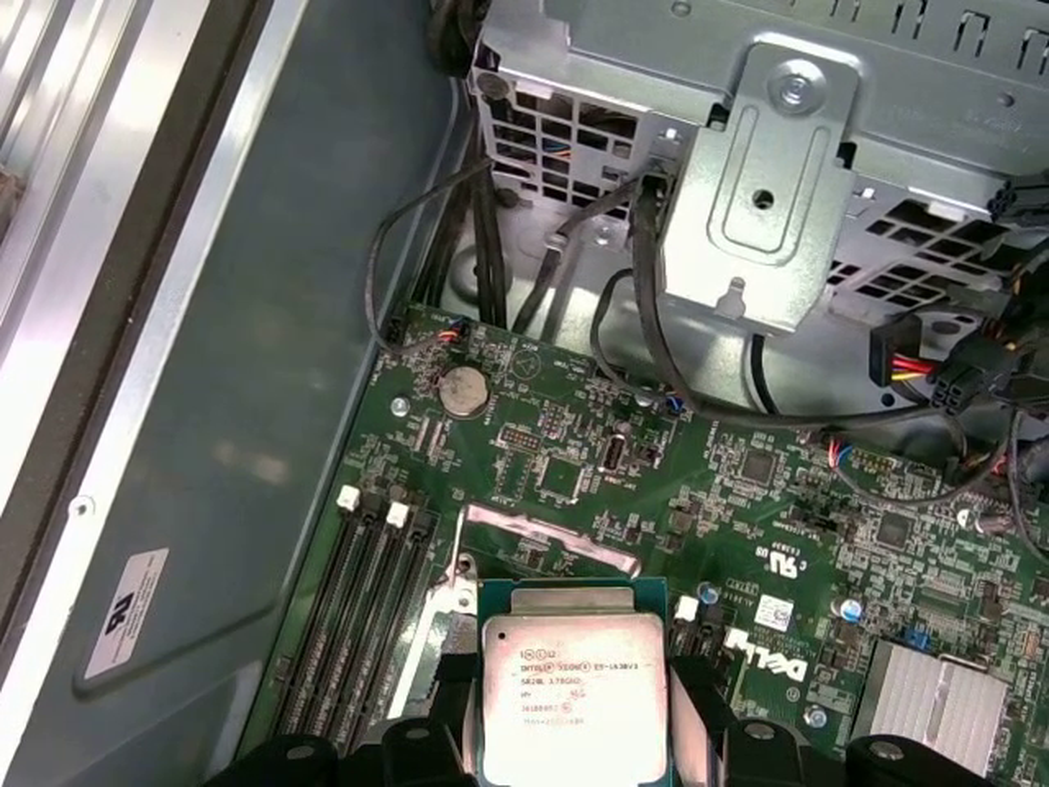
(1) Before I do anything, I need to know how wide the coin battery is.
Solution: 0.8 inches
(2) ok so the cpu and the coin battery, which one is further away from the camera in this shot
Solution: the coin battery
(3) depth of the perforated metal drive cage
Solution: 7.5 inches
